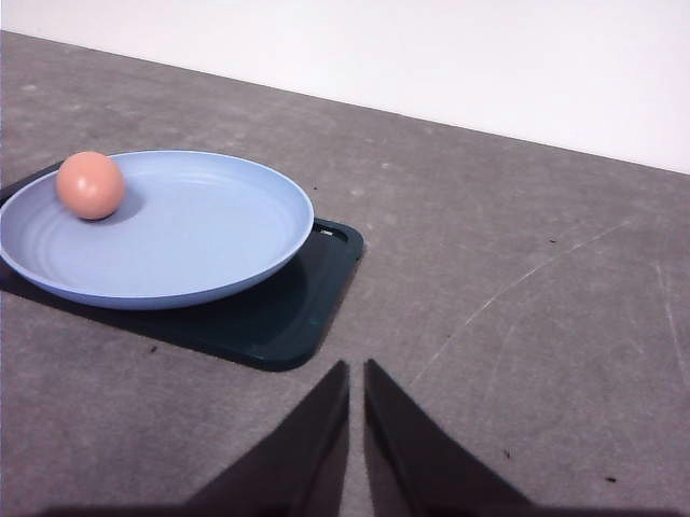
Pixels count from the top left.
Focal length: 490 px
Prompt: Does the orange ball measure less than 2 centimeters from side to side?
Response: nope

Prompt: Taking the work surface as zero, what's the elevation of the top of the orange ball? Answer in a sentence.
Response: Measured up from the work surface, the highest point of the orange ball is at 4.7 centimeters.

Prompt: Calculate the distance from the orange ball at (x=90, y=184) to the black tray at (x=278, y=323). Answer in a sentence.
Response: The black tray at (x=278, y=323) lies at a distance from the orange ball at (x=90, y=184) of about 16.6 centimeters.

